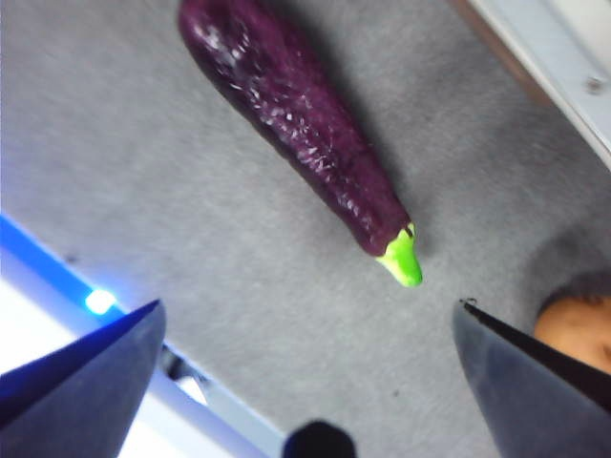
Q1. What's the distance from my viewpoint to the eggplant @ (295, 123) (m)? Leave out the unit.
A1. 0.198

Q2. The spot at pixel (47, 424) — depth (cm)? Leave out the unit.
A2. 7.2

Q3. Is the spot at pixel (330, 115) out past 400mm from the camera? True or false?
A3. false

